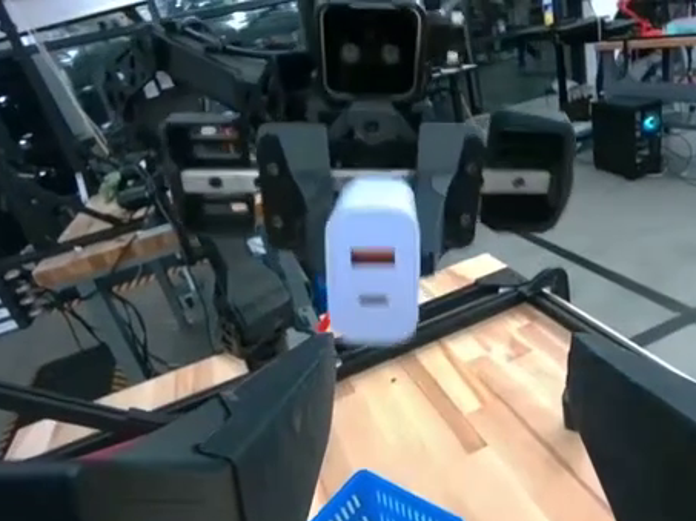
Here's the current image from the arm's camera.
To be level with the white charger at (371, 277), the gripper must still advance 1.4 in.
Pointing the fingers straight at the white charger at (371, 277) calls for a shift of 0.9 in left and 0.2 in up.
